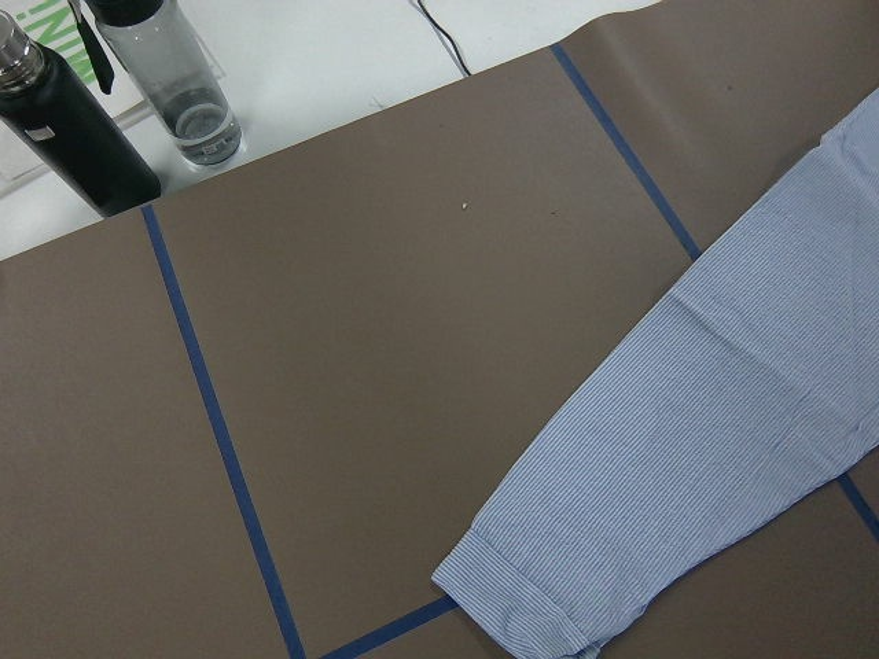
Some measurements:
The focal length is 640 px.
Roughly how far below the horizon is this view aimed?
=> about 70 deg
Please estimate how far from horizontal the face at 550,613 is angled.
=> about 9 deg
